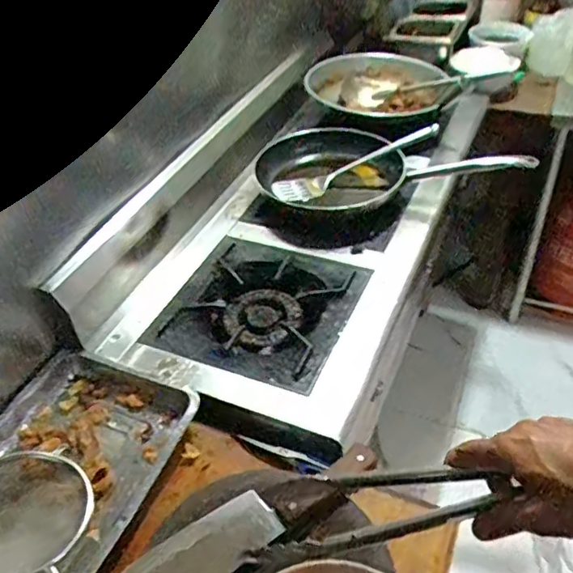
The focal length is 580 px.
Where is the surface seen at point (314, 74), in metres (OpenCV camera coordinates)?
(0.066, -0.503, 1.384)

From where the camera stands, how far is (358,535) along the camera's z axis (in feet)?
1.53

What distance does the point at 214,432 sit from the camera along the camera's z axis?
0.82 m

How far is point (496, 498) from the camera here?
1.411ft

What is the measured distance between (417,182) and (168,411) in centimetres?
66.6

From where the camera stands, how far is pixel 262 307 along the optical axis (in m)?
1.00

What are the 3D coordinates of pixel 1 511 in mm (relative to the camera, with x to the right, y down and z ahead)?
(-367, 289, 749)

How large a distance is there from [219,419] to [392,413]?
96.2 centimetres

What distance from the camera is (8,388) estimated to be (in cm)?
87.7

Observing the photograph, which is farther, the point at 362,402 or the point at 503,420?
the point at 503,420

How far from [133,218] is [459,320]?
1.32 meters

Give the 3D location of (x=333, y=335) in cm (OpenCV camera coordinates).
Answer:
(7.3, 7.5, 89.7)

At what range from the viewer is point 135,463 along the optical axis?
31.21 inches

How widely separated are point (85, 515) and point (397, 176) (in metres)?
0.84

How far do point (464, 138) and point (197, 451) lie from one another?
38.76 inches

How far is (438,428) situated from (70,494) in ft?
3.92

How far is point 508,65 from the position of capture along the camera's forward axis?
1.44m

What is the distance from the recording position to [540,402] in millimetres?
1769

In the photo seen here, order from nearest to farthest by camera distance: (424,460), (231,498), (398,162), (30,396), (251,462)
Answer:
(231,498) < (251,462) < (30,396) < (398,162) < (424,460)

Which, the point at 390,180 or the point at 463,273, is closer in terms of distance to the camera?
the point at 390,180

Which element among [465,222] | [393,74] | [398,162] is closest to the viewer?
[398,162]

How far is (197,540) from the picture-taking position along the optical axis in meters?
0.66

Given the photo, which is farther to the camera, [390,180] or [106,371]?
[390,180]
